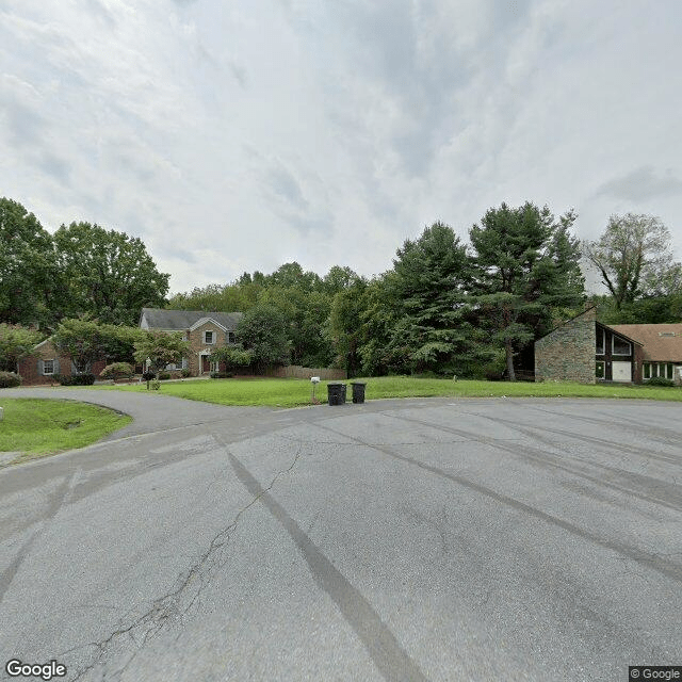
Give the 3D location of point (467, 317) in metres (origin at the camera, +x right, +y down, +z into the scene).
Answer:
(11.05, -2.10, 28.81)

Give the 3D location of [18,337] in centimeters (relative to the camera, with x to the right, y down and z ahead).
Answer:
(-2719, -31, 2777)

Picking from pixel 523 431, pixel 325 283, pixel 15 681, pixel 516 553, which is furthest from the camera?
pixel 325 283

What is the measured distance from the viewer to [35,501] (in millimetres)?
4844

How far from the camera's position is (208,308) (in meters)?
55.5

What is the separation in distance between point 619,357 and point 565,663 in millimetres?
37331

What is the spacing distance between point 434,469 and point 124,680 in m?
4.85

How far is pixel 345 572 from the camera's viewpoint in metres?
3.10

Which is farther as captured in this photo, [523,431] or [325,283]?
[325,283]

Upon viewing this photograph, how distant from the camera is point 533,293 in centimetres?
2775

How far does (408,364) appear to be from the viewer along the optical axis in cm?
2880

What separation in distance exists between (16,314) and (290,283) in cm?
3736

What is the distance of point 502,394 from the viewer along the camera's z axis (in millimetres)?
17000

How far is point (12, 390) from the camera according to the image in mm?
21109

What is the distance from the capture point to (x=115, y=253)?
44.8 m

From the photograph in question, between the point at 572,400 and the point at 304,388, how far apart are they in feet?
44.2

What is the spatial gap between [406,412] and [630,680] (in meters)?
9.89

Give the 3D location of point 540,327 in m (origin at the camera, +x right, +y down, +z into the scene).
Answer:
(17.60, -1.17, 29.00)

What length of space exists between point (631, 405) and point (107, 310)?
50.2 metres

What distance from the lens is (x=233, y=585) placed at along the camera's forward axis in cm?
296

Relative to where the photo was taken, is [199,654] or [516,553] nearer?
[199,654]

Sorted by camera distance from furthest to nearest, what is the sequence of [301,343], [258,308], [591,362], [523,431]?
1. [301,343]
2. [258,308]
3. [591,362]
4. [523,431]

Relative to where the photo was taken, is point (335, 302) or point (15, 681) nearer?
point (15, 681)
